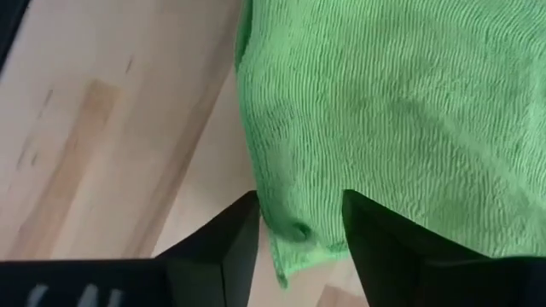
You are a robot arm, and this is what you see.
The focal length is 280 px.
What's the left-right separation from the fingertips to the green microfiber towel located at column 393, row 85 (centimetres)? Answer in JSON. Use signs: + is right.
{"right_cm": 4.0}
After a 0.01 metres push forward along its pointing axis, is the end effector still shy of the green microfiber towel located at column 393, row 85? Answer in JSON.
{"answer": true}
